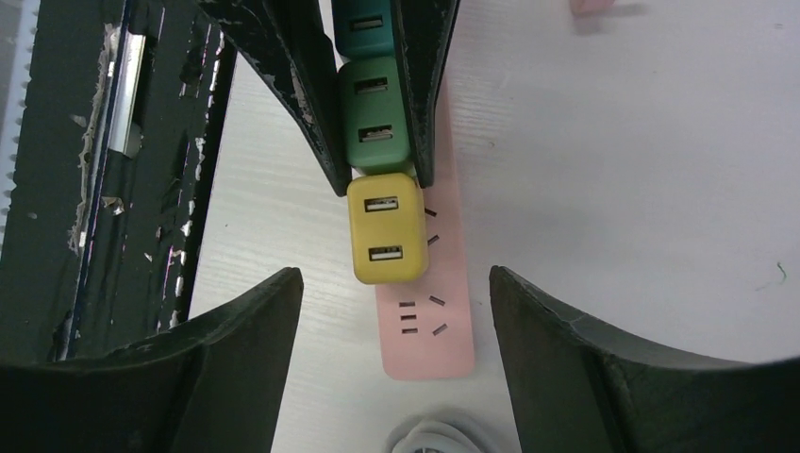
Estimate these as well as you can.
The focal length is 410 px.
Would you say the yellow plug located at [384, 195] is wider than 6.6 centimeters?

No.

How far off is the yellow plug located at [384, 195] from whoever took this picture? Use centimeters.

14.8 centimeters.

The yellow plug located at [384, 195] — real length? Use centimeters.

3.9 centimeters.

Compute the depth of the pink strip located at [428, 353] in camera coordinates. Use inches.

7.8 inches.

